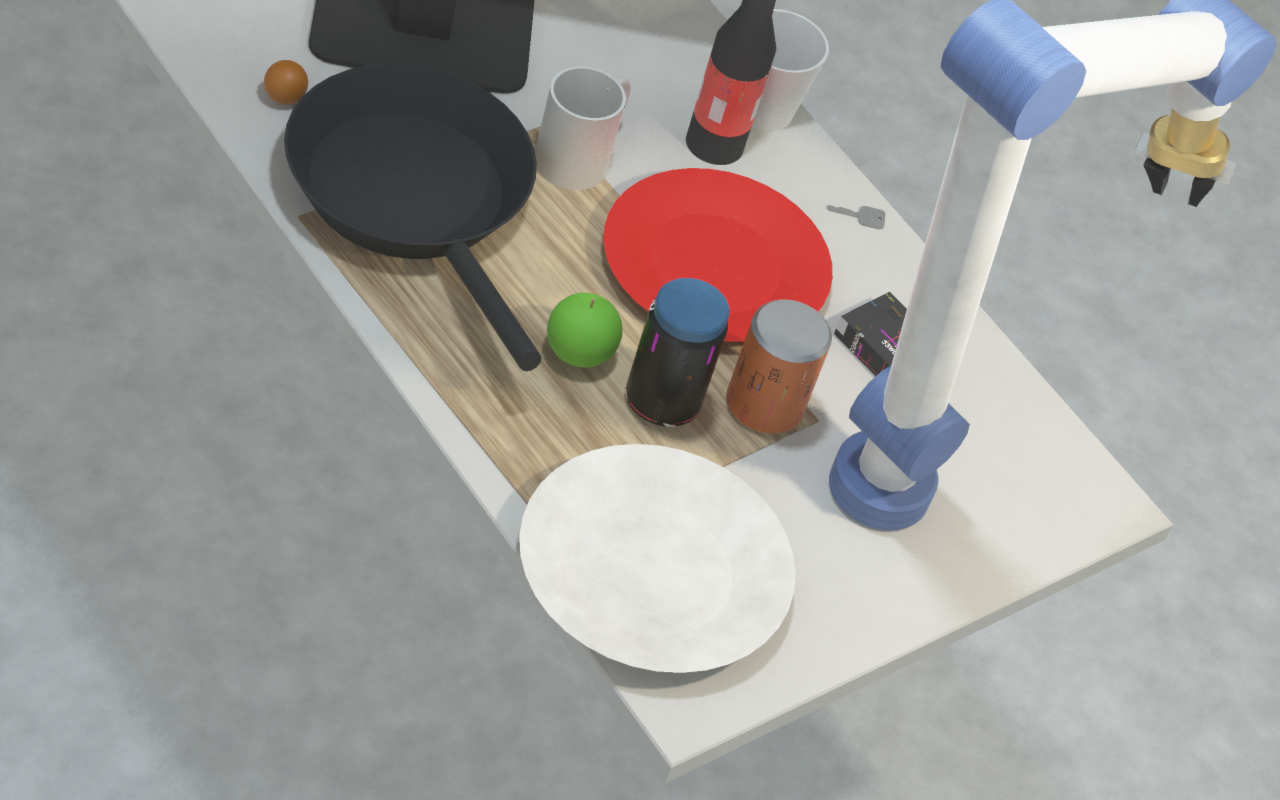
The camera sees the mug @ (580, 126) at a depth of 2.5 m.
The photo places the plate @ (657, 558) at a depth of 2.3 m.
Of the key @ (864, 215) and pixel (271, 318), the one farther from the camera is pixel (271, 318).
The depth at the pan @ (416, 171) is 2.5 m.
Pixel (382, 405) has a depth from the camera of 3.3 m.
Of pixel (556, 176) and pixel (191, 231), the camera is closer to pixel (556, 176).
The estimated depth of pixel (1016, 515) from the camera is 2.4 m.
